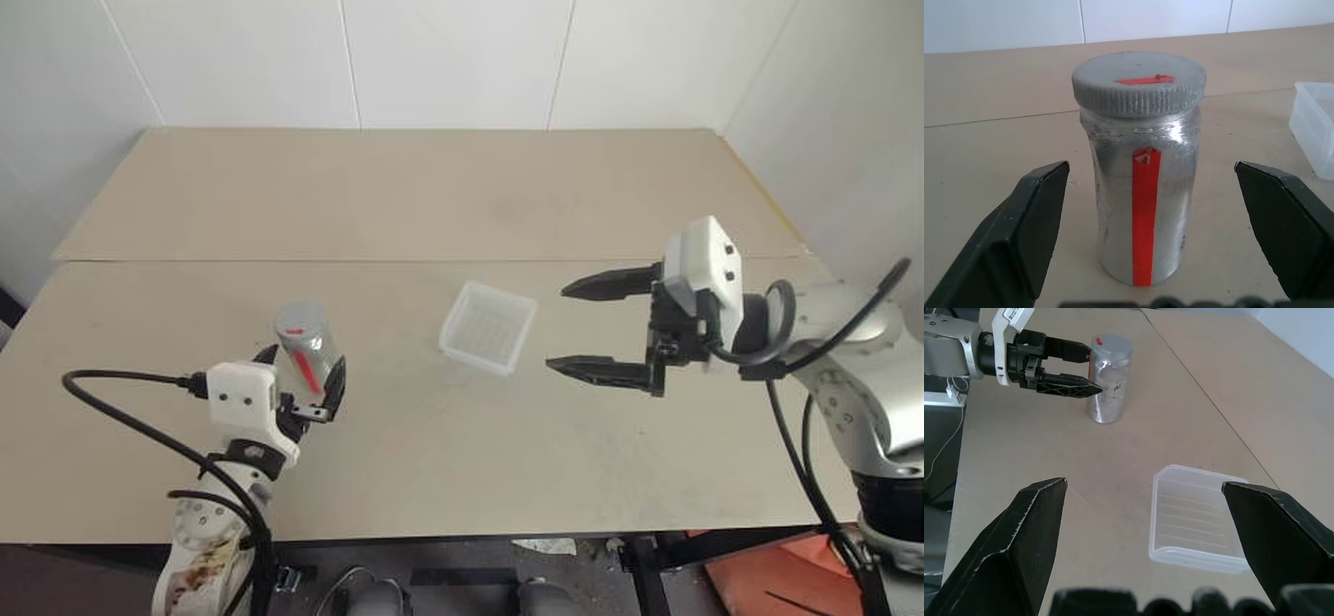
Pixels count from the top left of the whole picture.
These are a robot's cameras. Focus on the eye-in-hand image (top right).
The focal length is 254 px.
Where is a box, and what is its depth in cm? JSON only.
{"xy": [1314, 127], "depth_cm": 20.6}
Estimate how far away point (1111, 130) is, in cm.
8.6
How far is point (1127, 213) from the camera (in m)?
0.106
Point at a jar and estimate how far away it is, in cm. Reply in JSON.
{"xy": [1141, 186], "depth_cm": 9.6}
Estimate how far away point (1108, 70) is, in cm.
9.2
